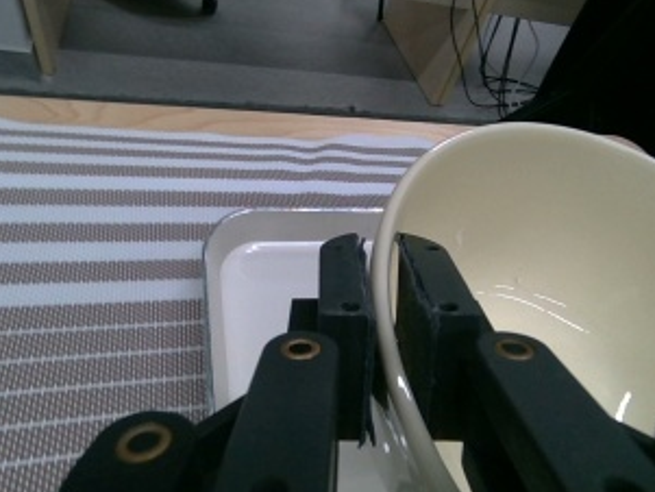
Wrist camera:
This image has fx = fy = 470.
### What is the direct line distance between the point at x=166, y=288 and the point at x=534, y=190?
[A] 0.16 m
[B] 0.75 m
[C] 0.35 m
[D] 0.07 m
[A] 0.16 m

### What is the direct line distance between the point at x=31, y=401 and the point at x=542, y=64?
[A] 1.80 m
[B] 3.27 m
[A] 1.80 m

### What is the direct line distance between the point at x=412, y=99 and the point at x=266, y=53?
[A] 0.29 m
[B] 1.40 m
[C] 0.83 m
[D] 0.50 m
[D] 0.50 m

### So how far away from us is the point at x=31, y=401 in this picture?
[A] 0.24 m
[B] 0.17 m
[B] 0.17 m

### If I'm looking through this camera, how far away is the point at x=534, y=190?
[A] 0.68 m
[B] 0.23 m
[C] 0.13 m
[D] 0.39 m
[C] 0.13 m

